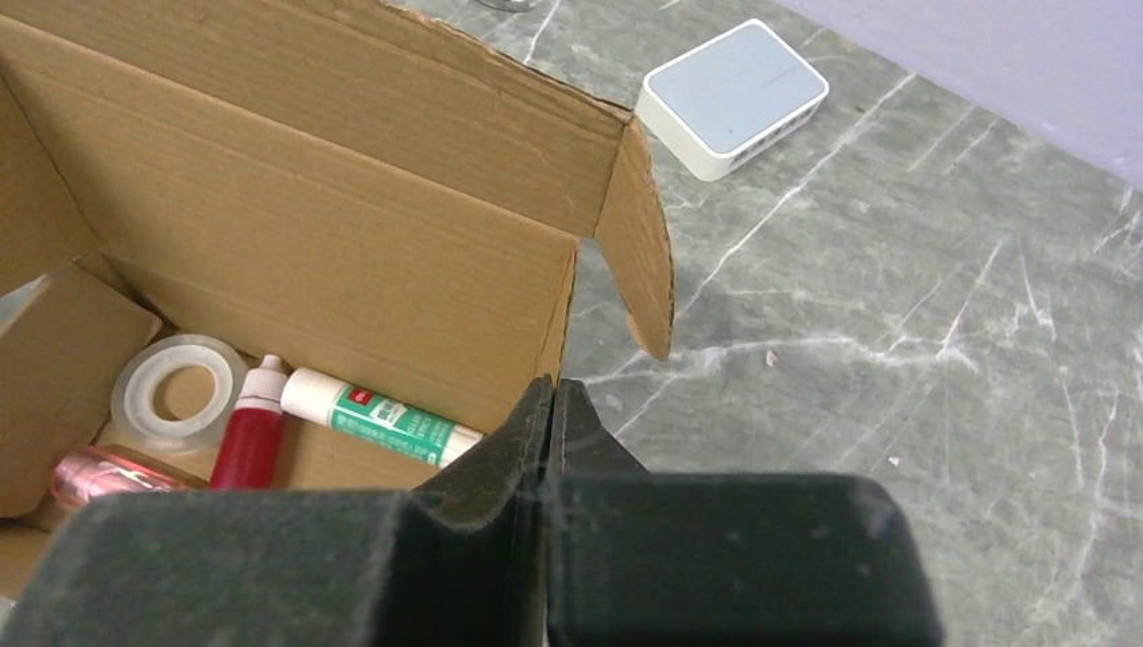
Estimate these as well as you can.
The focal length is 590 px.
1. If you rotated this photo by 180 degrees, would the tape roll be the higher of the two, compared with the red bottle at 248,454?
No
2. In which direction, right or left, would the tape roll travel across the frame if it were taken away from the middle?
Left
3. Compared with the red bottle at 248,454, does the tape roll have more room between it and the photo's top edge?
No
